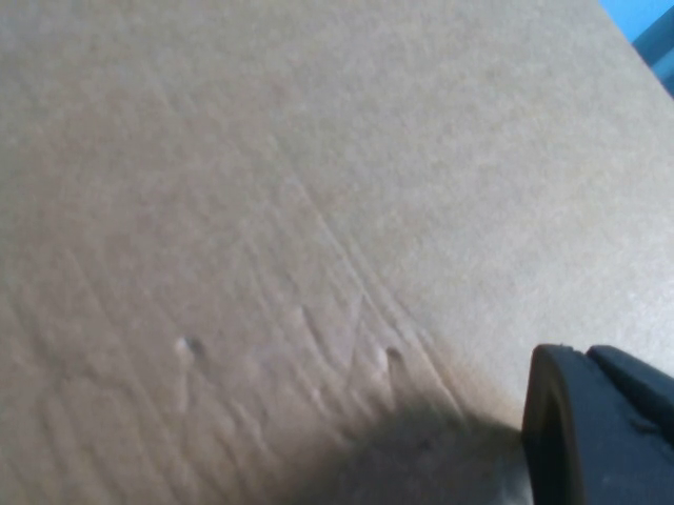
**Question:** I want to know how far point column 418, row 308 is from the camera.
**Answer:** 3.9 inches

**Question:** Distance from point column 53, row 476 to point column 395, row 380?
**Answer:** 1.8 inches

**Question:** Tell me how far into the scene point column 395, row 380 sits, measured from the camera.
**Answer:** 3.6 inches

